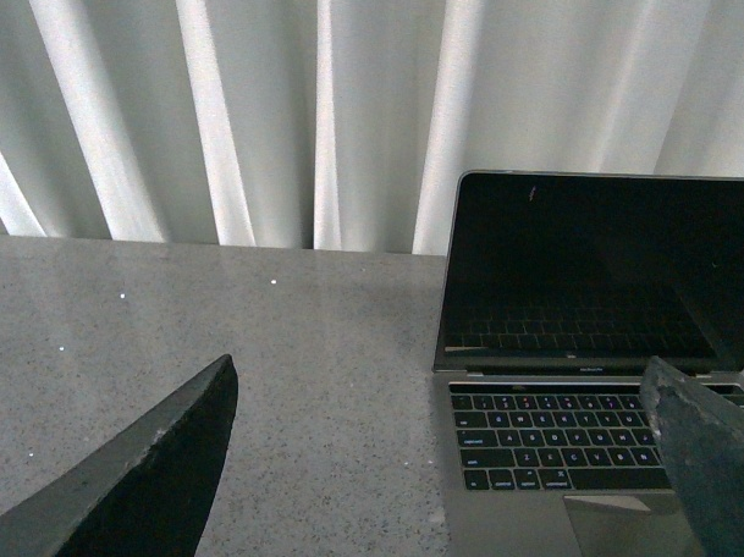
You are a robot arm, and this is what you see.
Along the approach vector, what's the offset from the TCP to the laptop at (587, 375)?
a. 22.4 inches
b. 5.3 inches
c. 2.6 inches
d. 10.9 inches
d. 10.9 inches

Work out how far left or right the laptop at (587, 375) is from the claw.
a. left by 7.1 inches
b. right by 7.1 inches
b. right by 7.1 inches

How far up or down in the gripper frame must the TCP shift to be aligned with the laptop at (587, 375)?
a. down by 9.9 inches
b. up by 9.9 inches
a. down by 9.9 inches

